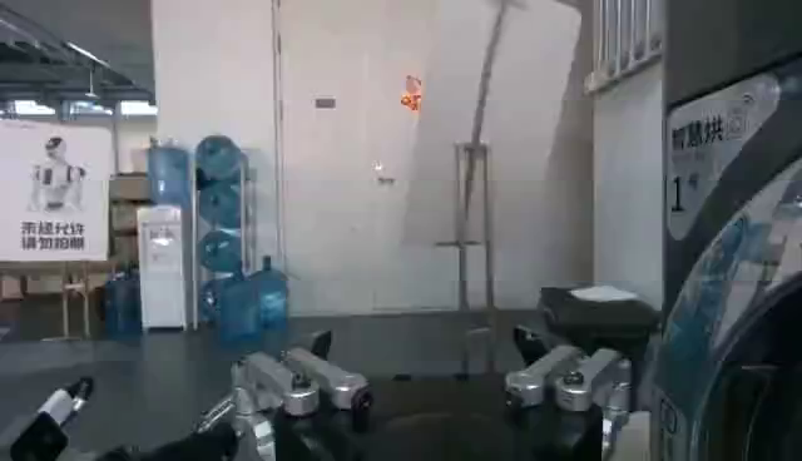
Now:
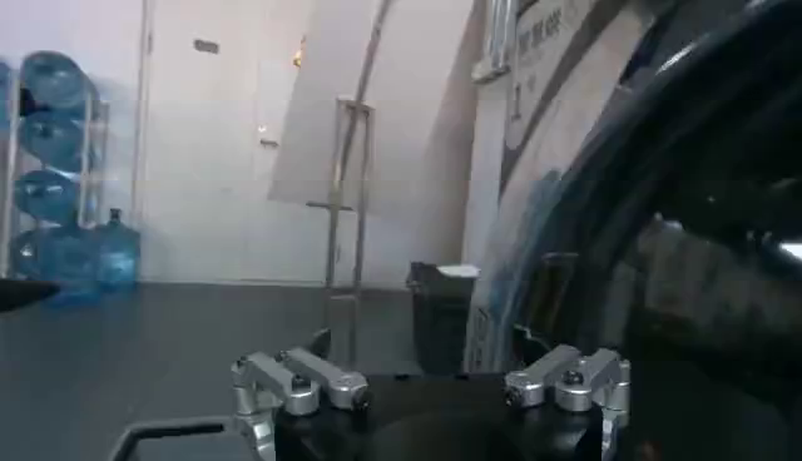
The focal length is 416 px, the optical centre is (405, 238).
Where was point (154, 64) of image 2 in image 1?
[286, 127]
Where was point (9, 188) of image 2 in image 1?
[193, 250]
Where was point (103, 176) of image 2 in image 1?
[256, 229]
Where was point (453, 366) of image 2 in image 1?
hidden
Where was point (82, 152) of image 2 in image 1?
[240, 211]
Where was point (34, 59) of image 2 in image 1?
[204, 144]
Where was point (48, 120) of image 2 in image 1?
[215, 190]
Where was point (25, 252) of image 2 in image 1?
[208, 299]
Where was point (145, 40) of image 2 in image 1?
[278, 109]
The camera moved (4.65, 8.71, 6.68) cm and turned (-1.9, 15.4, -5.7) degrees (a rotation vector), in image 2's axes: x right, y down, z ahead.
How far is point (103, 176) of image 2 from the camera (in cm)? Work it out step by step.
Same point in image 1: (256, 229)
Lens distortion: small
Without the rotation = (256, 229) rotated by (1.9, -15.4, 5.7) degrees = (115, 190)
Disparity in y = 190 - 176 = 14 px
Pixels from centre = 190 - 238 = -48 px
Depth = (focal length × move down - pixels from centre × move ahead) / disparity = (416 × 8.71 - (-48) × 6.68) / 14 = (3623.36 - (-320.64)) / 14 = 3944 / 14 = 281.7 cm
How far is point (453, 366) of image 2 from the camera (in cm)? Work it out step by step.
Same point in image 1: hidden, so can't triangulate
Depth ≈ 160.3 cm
